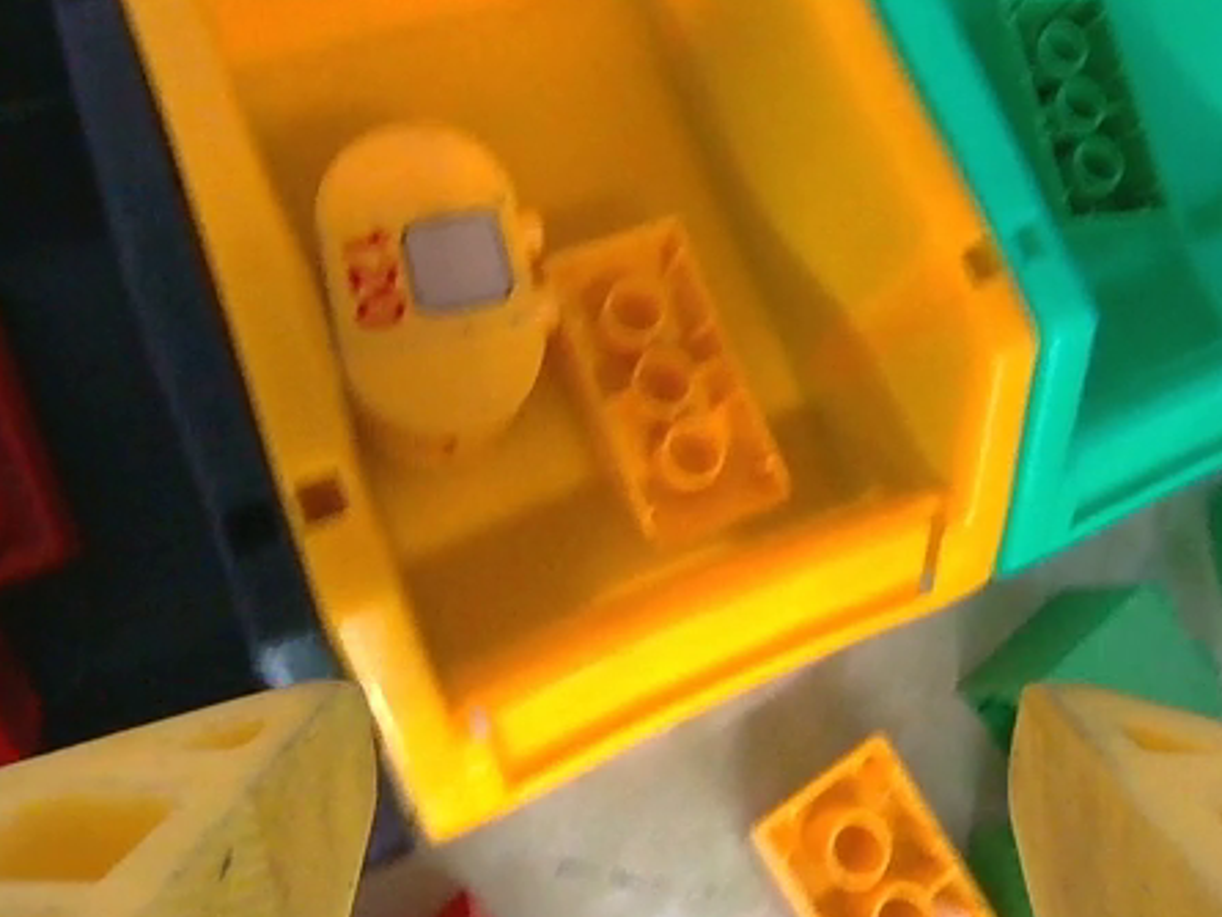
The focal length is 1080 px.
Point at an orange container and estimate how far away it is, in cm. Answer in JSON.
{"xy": [627, 676], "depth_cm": 19.1}
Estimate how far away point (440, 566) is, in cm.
22.4
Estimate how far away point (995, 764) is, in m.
0.244
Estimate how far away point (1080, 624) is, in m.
0.232
